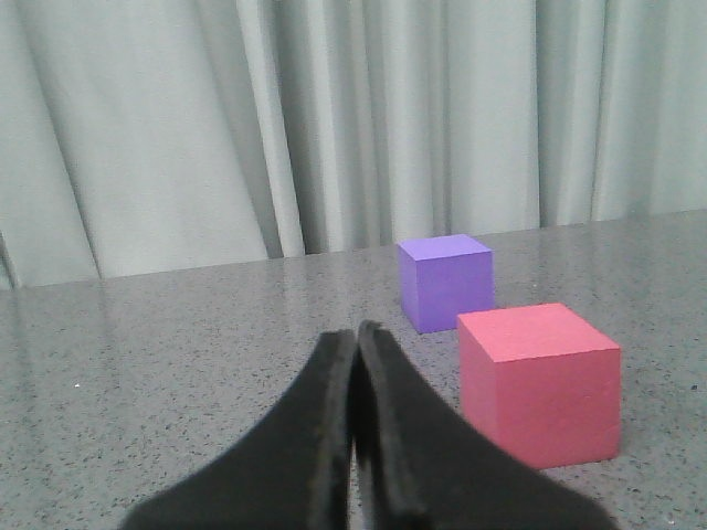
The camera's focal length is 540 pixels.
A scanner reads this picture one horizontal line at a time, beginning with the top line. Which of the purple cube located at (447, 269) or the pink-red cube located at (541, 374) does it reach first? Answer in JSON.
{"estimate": "the purple cube"}
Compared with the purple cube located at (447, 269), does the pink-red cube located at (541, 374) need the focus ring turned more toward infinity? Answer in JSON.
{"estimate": "no"}
